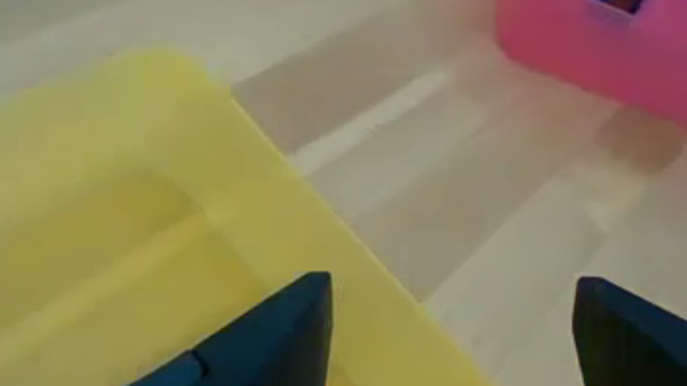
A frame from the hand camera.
**hey which is further back, the spot at pixel (135, 193) or the spot at pixel (668, 182)
A: the spot at pixel (135, 193) B: the spot at pixel (668, 182)**
B

**From where the camera stands, is the spot at pixel (467, 293) or the spot at pixel (629, 36) closer?
A: the spot at pixel (629, 36) B: the spot at pixel (467, 293)**
B

**What's the distance from my viewpoint to the spot at pixel (594, 188)?
A: 31 inches B: 21 inches C: 14 inches**
C

**Compare the depth of the spot at pixel (49, 213) and the spot at pixel (408, 303). Which is farther?
A: the spot at pixel (49, 213) B: the spot at pixel (408, 303)**
A

**How far off is the spot at pixel (408, 303) from the spot at pixel (668, 182)?
A: 6 inches B: 10 inches C: 18 inches**
B

